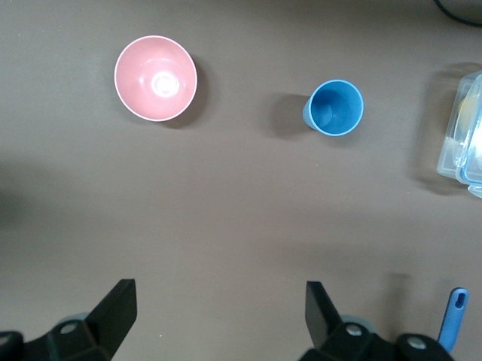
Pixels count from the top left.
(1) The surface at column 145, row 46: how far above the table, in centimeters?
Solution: It's 4.2 cm up.
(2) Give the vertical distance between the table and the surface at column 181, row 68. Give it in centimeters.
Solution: It's 2.4 cm up.
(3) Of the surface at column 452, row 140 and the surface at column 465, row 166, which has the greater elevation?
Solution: It's the surface at column 465, row 166.
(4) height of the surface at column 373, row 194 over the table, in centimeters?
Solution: Its height is 0.0 cm.
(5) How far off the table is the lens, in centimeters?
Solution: The camera is at 55.3 cm.
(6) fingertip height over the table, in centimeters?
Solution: The drop is 40.0 cm.
